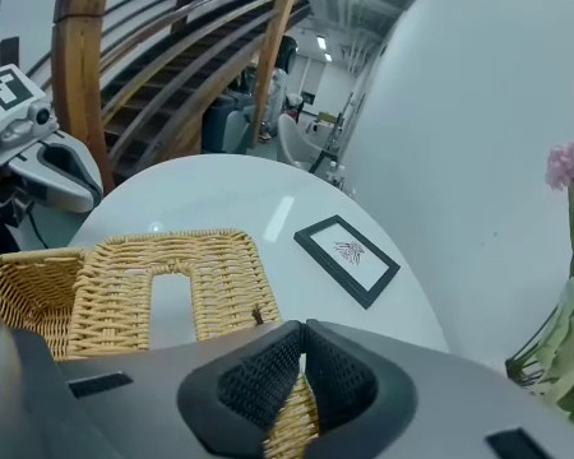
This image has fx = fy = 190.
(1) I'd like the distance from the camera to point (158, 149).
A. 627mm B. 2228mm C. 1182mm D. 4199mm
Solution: C
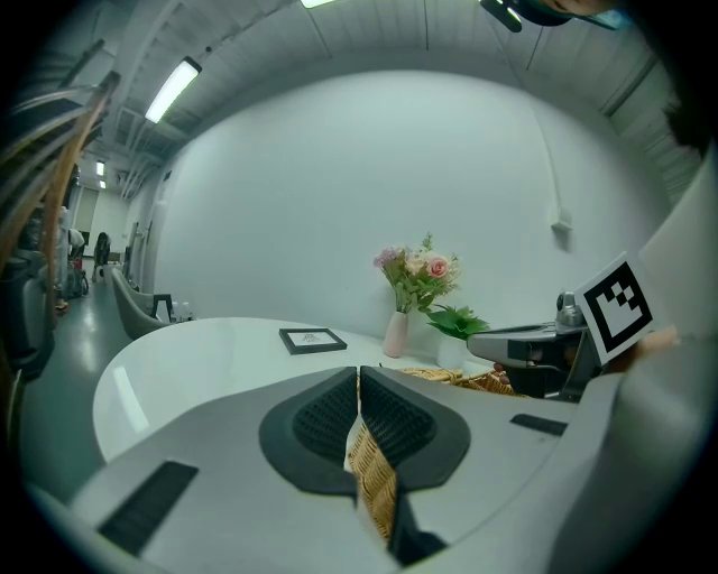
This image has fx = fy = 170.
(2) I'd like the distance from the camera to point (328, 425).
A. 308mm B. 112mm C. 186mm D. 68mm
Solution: D
